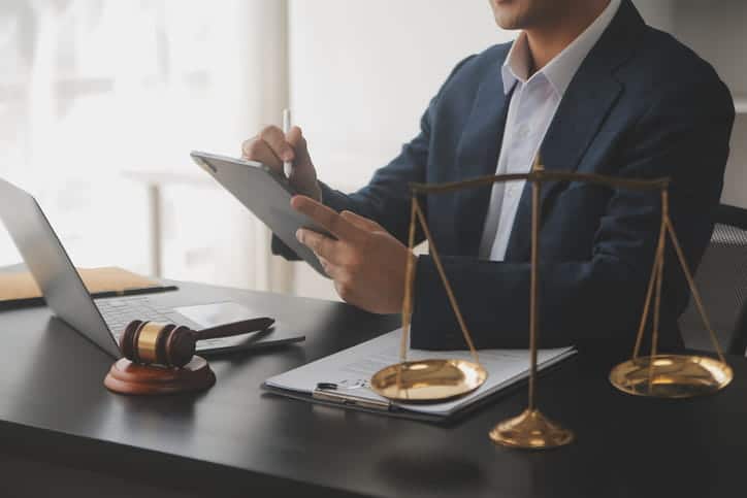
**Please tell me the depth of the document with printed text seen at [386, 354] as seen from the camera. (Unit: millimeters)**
approx. 1646 mm

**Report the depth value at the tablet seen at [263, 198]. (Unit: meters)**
approx. 1.832 m

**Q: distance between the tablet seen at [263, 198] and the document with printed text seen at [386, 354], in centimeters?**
approx. 28.6 cm

